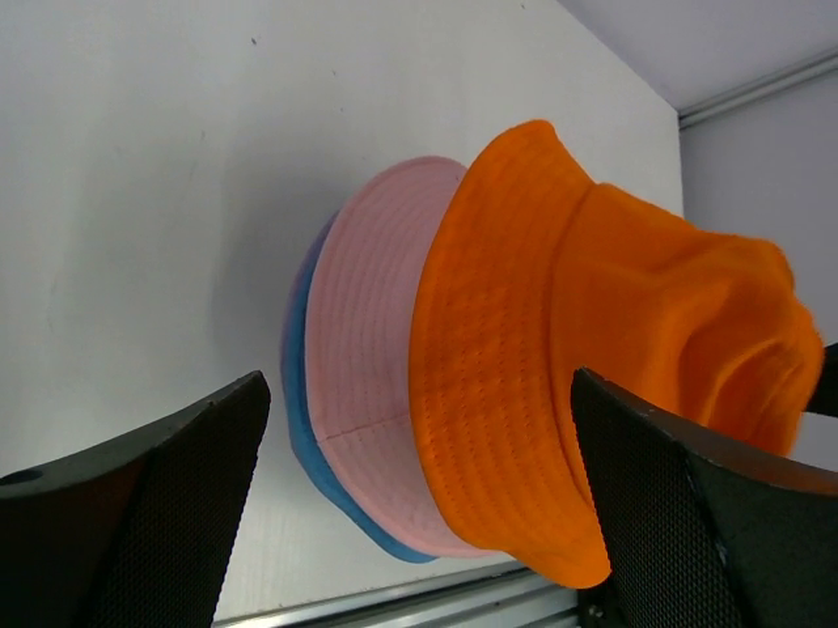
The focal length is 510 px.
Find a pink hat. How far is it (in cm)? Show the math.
Pixel: (368, 274)
Edge pixels: (378, 175), (403, 543)
Size in the image = √((403 − 378)² + (543 − 175)²) = 369 px
Real size ≈ 20.3 cm
Depth = focal length × real size ÷ size in the image = 510 × 20.3 ÷ 369 = 28.1 cm
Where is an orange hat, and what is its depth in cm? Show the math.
Pixel: (554, 275)
Edge pixels: (499, 548), (678, 217)
Size in the image = √((678 − 499)² + (548 − 217)²) = 376 px
Real size ≈ 15.5 cm
Depth = focal length × real size ÷ size in the image = 510 × 15.5 ÷ 376 = 21.0 cm
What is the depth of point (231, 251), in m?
0.355
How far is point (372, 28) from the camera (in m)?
0.461
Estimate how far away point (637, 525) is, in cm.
10.3
